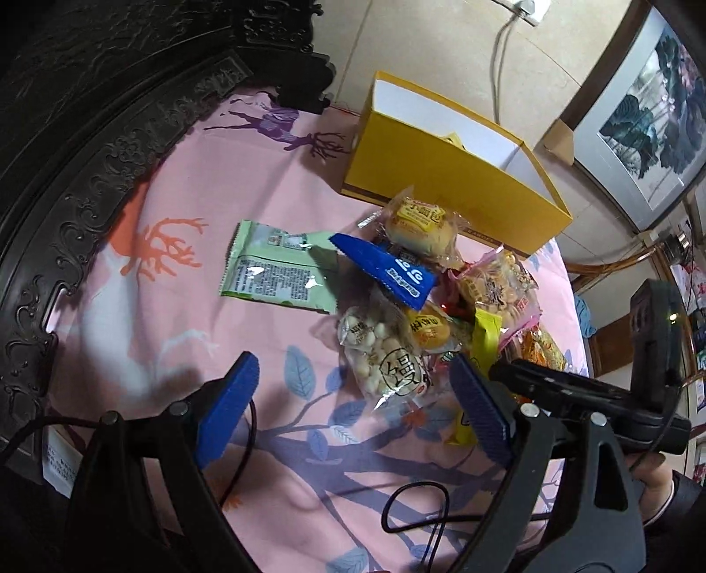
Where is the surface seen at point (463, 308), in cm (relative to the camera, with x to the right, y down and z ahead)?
(12.2, 3.1, 28.1)

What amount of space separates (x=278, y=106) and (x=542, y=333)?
579 mm

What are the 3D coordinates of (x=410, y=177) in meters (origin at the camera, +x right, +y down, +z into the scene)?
(0.068, -0.121, 0.298)

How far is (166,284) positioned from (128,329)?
0.057 meters

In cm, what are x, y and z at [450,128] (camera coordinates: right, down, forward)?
(18.5, -28.8, 43.2)

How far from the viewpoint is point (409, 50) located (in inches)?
14.75

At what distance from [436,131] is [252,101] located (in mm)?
353

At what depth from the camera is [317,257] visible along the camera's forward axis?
257mm

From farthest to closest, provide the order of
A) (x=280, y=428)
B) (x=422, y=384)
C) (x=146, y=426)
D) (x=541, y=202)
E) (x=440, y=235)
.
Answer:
(x=541, y=202)
(x=440, y=235)
(x=422, y=384)
(x=280, y=428)
(x=146, y=426)

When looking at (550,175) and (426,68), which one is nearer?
(426,68)

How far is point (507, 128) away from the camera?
0.478 metres

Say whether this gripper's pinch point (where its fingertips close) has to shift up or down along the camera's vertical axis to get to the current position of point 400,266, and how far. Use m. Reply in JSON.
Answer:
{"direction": "up", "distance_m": 0.046}

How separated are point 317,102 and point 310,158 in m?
0.169

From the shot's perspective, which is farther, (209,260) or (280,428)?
(209,260)

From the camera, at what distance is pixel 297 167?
337 millimetres

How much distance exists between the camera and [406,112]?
0.421 meters

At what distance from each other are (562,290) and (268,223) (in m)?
0.508

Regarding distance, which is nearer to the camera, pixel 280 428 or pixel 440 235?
pixel 280 428

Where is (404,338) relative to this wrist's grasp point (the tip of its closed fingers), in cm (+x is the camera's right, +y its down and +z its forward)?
(4.1, 1.1, 7.8)

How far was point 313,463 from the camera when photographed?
0.179m

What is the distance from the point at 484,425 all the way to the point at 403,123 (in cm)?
26.8

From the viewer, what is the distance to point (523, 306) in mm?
257

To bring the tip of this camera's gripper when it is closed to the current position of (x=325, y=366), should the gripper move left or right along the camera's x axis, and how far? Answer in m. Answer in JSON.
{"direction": "left", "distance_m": 0.023}

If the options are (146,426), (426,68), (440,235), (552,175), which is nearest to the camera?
(146,426)

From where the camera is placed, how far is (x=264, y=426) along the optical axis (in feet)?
0.604

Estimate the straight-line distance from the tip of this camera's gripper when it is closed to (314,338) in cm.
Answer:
11.1

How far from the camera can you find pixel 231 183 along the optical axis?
295mm
